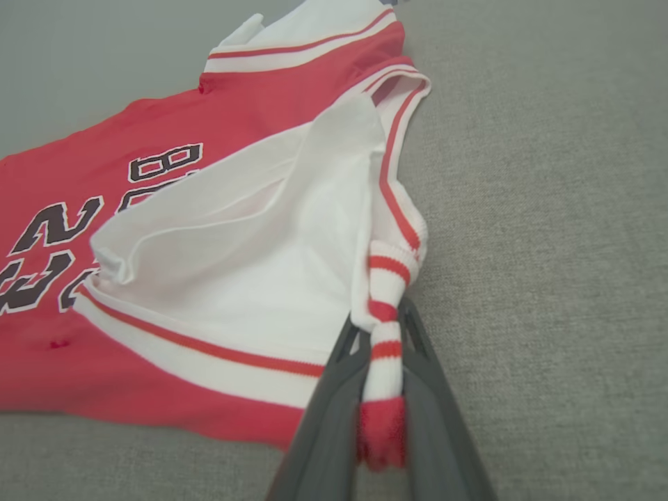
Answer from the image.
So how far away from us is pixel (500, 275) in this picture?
112 mm
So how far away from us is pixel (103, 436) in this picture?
141 mm
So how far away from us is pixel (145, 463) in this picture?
129 mm
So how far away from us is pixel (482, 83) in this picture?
178 mm
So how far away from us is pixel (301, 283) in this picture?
127 mm
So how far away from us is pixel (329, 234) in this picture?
121 mm
